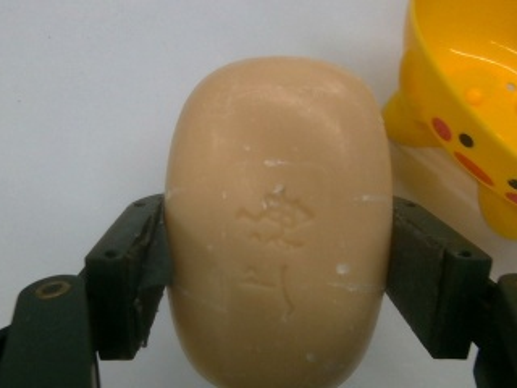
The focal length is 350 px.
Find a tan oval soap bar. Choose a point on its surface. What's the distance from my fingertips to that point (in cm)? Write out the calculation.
Where the fingertips would meet: at (266, 214), depth ≈ 11.2 cm
Tan oval soap bar: at (277, 219), depth ≈ 7.5 cm
Ahead = object depth - fingertip depth = 7.5 - 11.2 = -3.7 cm
Right of the fingertips ≈ -0.1 cm
Down from the fingertips ≈ -0.1 cm
Straight-line distance = √(ahead² + right² + down²) = √((-3.7)² + (-0.1)² + (-0.1)²) = 3.7 cm
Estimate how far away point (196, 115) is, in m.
0.081
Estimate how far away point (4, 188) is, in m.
0.169
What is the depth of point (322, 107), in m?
0.074
